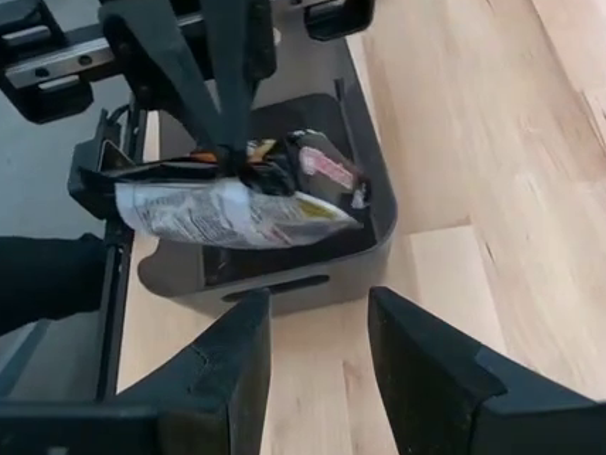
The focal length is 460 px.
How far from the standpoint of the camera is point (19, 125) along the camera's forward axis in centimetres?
170.7

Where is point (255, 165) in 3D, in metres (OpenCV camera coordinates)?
(-0.018, -0.023, 0.170)

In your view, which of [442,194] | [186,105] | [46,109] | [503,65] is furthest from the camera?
[503,65]

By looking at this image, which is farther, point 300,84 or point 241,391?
point 300,84

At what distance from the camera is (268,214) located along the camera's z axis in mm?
174

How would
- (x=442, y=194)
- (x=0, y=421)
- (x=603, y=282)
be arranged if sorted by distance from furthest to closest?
(x=442, y=194), (x=603, y=282), (x=0, y=421)

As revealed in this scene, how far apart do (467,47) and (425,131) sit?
88mm

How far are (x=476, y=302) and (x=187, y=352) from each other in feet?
0.787

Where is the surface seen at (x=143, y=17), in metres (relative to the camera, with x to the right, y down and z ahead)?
(-0.064, -0.084, 0.180)

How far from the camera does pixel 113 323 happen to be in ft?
1.031

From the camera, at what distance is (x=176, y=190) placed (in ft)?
0.605

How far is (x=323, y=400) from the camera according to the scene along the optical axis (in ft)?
0.870

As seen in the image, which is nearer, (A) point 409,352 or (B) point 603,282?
(A) point 409,352

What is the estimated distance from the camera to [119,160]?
0.339 m

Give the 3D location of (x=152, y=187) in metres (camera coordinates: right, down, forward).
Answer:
(-0.063, -0.017, 0.188)

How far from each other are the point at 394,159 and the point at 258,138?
0.358 feet

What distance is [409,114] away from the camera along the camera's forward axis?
1.143 feet

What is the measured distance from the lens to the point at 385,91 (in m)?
0.363

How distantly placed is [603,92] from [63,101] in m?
0.345

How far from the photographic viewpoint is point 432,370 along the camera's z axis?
7.4 centimetres

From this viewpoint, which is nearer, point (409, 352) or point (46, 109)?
point (409, 352)

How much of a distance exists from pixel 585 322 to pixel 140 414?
28.6cm

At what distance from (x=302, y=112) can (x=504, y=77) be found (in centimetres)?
15.4
